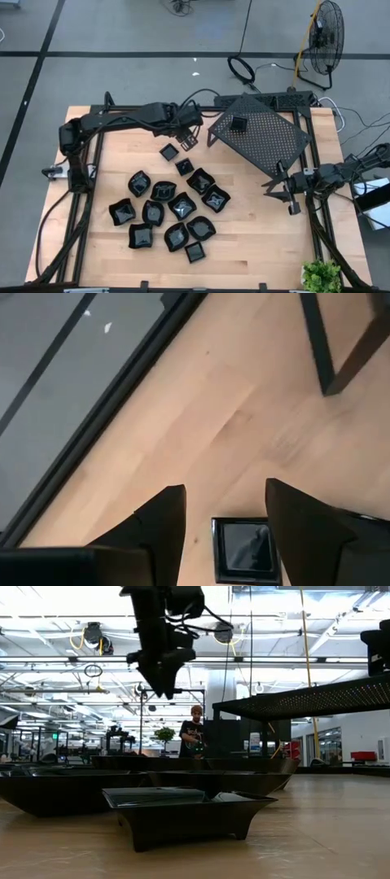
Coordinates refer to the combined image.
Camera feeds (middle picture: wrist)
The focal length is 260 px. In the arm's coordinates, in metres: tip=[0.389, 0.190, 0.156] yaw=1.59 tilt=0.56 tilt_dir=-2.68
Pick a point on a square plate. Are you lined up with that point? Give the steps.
Square plate: pixel (244, 547)
Going straight down, the gripper lands at: (251, 483)
Gap right in the picture ≈ -0.007 m
Gap up in the picture ≈ -0.058 m
Picture right, in the arm's axes = (cos(yaw), sin(yaw)) = (cos(1.59), sin(1.59)) = (-0.019, 1.000)
Picture up, in the arm's axes = (-sin(yaw), cos(yaw)) = (-1.000, -0.019)
Move = gap right · picture right + gap up · picture up = -0.007 · (-0.019, 1.000) + (-0.058) · (-1.000, -0.019) = (0.058, -0.006) m
Target = tip + move = (0.389, 0.190) + (0.058, -0.006) = (0.447, 0.184) m
Length of the move = √(0.058² + (-0.006)²) = 0.058 m
Lined up (within 0.02 m)? 0.058 ≥ 0.02, so no
